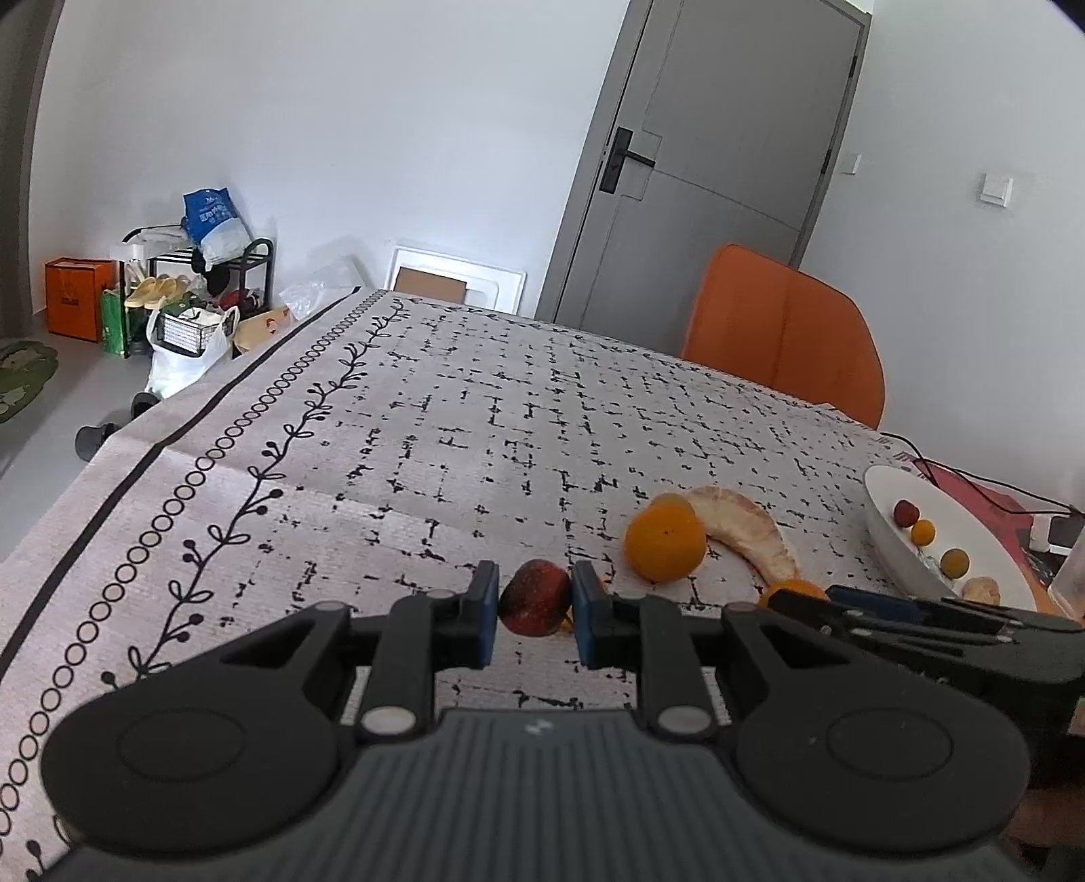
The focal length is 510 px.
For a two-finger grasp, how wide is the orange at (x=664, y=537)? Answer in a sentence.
The orange at (x=664, y=537) has a width of 3.9 centimetres.
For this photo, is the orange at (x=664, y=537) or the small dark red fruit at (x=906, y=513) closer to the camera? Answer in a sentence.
Measured from the camera, the closer of the orange at (x=664, y=537) and the small dark red fruit at (x=906, y=513) is the orange.
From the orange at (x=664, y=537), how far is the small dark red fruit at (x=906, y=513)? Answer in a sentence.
The orange at (x=664, y=537) and the small dark red fruit at (x=906, y=513) sit about 28.1 centimetres from each other.
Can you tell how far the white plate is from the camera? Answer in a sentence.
The white plate sits 25.3 centimetres from the camera.
